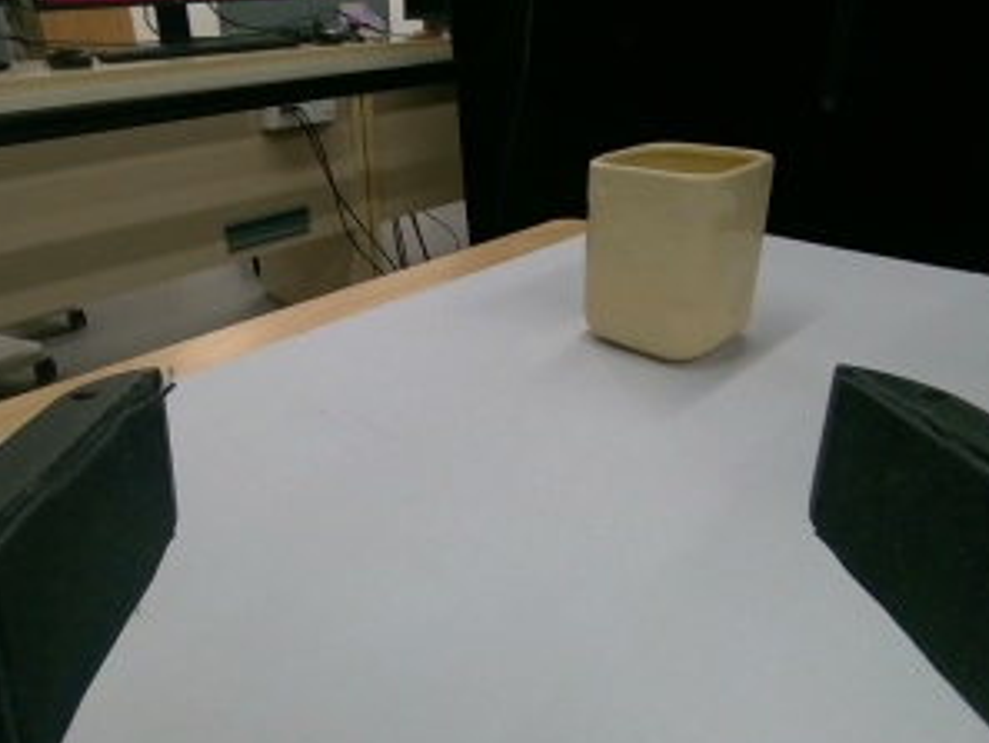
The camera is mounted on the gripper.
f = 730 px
- is the cup over 20cm wide
Write 1 for yes and 0 for no.
- 0
